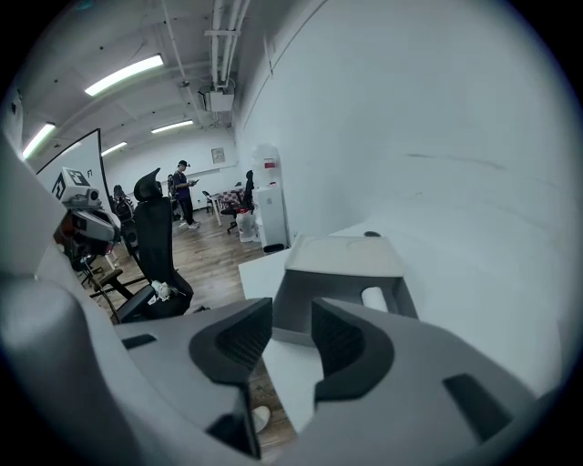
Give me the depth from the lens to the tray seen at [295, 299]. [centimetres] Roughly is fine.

about 25 centimetres

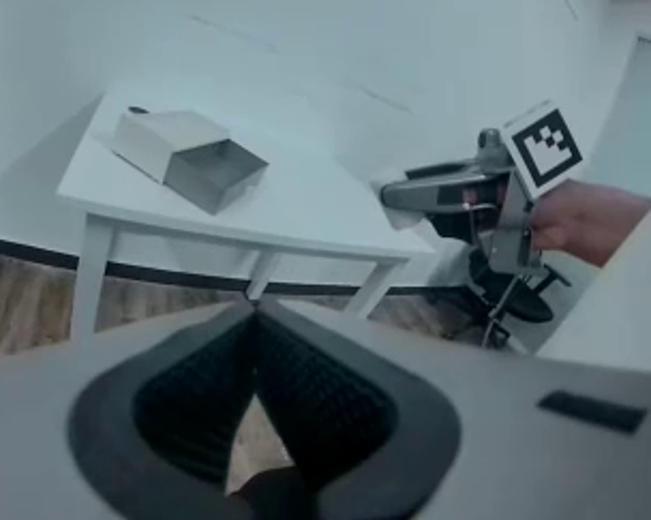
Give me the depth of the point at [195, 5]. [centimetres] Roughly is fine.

about 64 centimetres

